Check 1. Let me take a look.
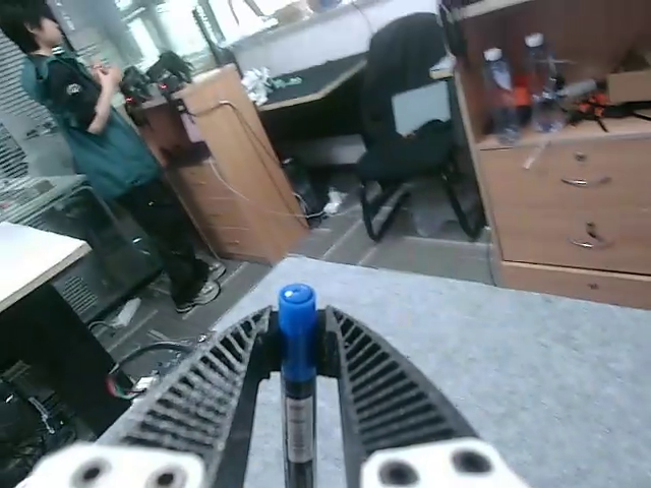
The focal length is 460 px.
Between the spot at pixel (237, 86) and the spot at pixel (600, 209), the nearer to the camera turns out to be the spot at pixel (600, 209).
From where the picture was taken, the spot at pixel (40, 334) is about 4.5 feet away.
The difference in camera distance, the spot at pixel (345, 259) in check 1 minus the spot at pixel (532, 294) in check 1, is 4.5 feet.
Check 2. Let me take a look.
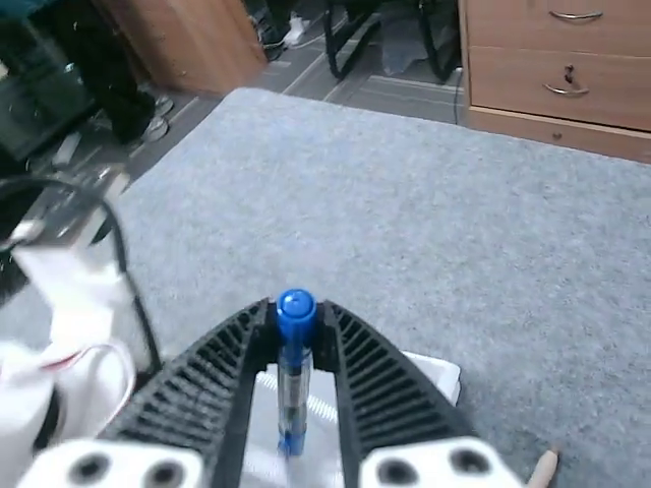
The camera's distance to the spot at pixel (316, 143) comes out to 1.9 feet.
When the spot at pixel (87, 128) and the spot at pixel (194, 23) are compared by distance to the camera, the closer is the spot at pixel (194, 23).
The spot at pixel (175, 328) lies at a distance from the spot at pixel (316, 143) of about 0.9 feet.
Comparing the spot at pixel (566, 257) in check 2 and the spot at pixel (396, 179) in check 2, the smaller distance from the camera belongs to the spot at pixel (566, 257) in check 2.
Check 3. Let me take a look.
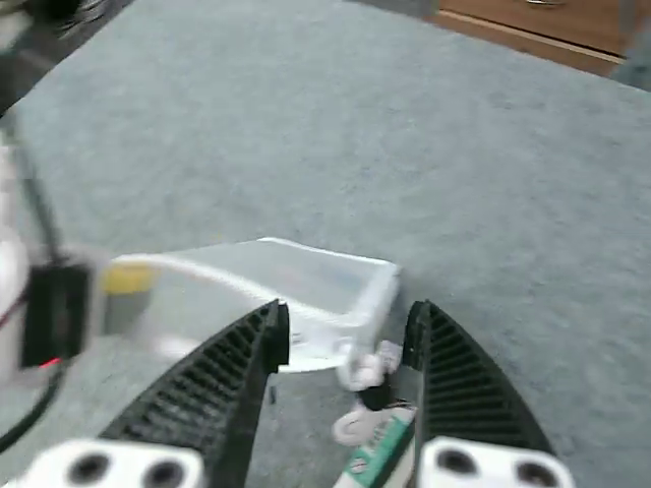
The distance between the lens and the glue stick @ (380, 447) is 1.0 feet.
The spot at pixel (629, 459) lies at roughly 1.0 feet from the camera.
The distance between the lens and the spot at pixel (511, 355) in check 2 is 1.2 feet.
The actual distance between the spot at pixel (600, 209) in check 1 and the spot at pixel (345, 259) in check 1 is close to 3.3 feet.
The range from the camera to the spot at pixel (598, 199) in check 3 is 1.2 feet.
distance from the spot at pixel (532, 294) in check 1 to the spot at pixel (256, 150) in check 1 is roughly 5.4 feet
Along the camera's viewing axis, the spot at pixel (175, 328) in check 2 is 1.6 feet out.
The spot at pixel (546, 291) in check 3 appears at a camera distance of 1.1 feet.
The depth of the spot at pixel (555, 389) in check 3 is 1.0 feet.
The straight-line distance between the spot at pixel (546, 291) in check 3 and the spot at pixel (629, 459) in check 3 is 0.4 feet.
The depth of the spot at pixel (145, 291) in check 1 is 7.9 feet.
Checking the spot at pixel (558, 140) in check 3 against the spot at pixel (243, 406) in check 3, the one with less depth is the spot at pixel (243, 406) in check 3.
